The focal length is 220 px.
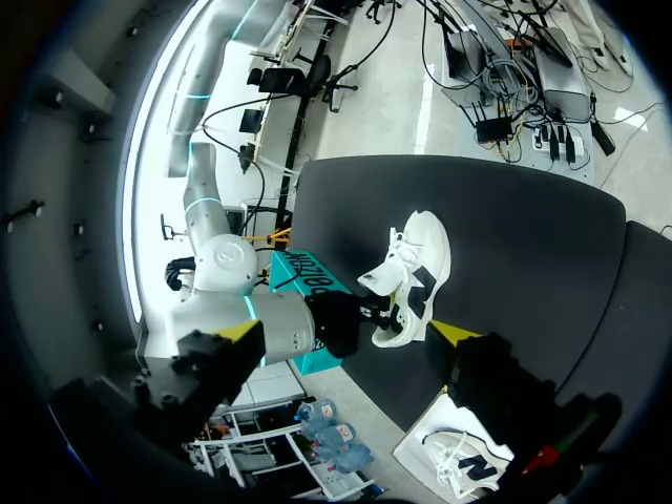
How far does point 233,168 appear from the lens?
8.958 feet

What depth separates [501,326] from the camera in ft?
0.990

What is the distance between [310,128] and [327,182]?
8.245 feet

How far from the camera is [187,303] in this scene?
8.38 inches

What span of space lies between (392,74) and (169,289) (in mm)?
4004

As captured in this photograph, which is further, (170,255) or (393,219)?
(170,255)

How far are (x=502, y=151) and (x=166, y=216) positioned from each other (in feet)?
11.824

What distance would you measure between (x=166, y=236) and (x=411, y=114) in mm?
2682

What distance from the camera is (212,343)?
0.066 m

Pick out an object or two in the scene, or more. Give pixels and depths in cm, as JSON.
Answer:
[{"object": "white sneaker", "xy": [415, 275], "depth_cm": 39.1}]

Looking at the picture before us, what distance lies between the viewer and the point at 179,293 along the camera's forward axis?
2.744m

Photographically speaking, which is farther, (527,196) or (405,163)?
(405,163)

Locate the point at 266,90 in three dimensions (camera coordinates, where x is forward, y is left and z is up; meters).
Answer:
(1.908, 0.831, 1.731)

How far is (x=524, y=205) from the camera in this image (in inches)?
10.90

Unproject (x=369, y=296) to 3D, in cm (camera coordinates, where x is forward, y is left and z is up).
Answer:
(37.7, -4.9, -8.7)

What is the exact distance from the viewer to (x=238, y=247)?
280mm

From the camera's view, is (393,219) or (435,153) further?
(435,153)

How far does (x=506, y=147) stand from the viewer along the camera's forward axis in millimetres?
767
